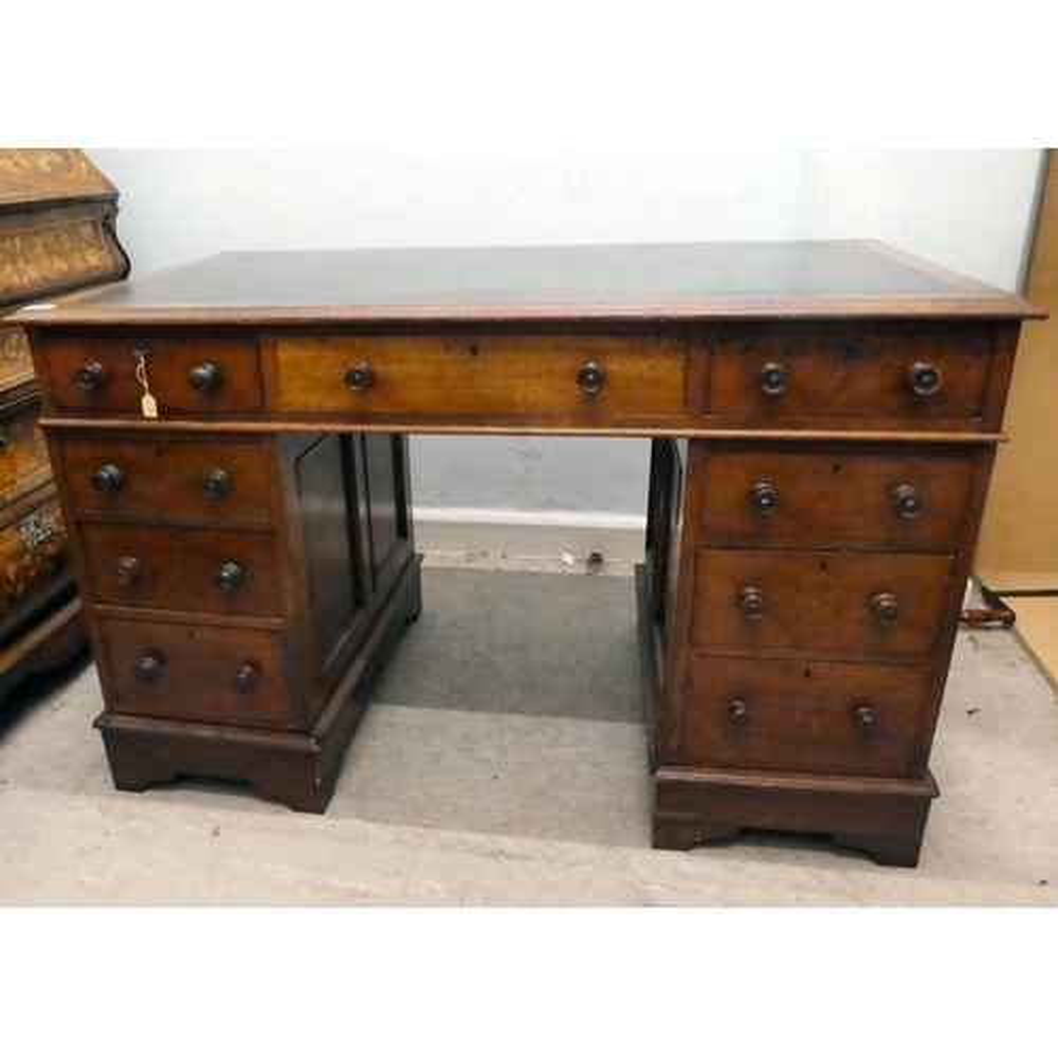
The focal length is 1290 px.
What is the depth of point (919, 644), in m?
1.707
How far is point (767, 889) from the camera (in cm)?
178.6
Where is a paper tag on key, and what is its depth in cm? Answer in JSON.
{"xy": [144, 384], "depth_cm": 170.7}
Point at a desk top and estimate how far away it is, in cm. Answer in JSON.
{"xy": [536, 284], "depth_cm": 175.1}
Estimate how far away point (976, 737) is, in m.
2.083
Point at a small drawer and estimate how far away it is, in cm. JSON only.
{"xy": [487, 377], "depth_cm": 164.9}
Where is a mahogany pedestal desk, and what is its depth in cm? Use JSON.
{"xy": [538, 343], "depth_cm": 162.4}
